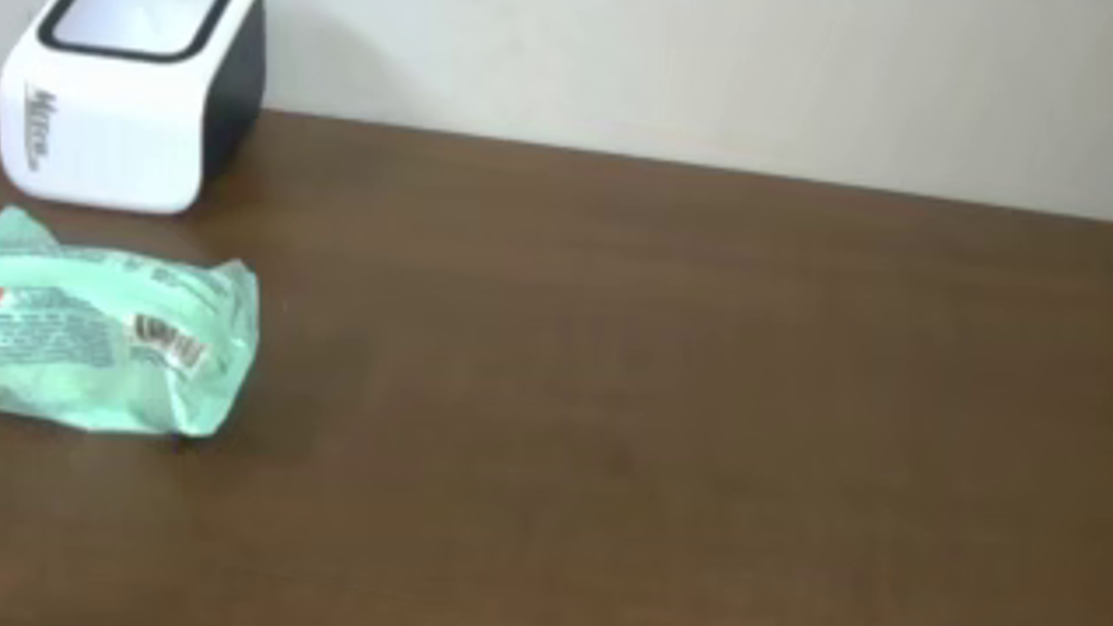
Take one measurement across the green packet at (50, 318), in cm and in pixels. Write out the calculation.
True span: about 5.4 cm
Opposite edges: (35, 413), (63, 247)
Apparent span = sqrt((63 - 35)^2 + (413 - 247)^2) = 168 px
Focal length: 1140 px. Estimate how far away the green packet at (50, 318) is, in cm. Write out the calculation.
Distance = focal length * true span / apparent span = 1140 * 5.4 / 168 = 36.6 cm
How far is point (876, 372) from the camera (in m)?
0.465
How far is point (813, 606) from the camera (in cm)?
34.5
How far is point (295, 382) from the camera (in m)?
0.412
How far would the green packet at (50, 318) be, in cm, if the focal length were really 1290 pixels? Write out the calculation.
Distance = focal length * true span / apparent span = 1290 * 5.4 / 168 = 41.5 cm
